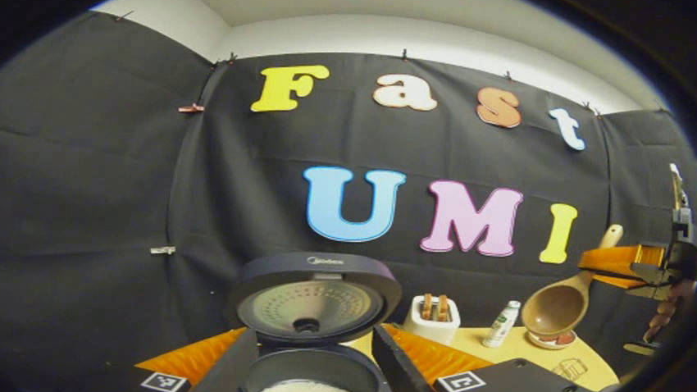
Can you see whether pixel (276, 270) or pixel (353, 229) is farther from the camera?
Pixel (353, 229).
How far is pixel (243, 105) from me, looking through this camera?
92.4 cm.
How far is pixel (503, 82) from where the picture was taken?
87.7 cm.
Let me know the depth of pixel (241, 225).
86.4 cm.
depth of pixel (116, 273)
61.0 cm.
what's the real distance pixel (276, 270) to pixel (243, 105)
90.9 cm.
